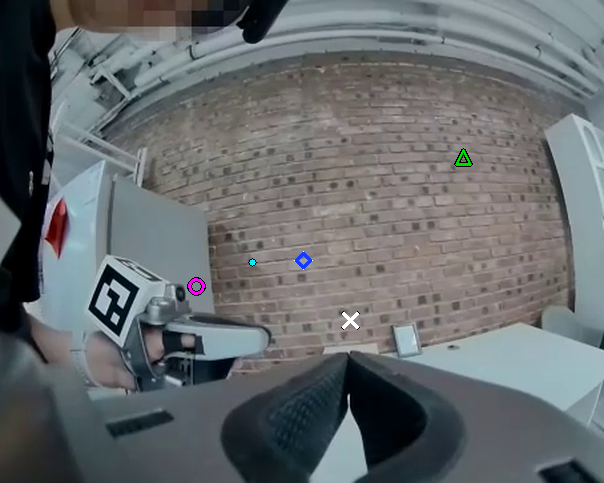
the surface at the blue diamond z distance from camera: 922 mm
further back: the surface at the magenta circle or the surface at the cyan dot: the surface at the cyan dot
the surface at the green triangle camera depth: 816 mm
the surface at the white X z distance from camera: 850 mm
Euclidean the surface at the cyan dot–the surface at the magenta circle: 270 mm
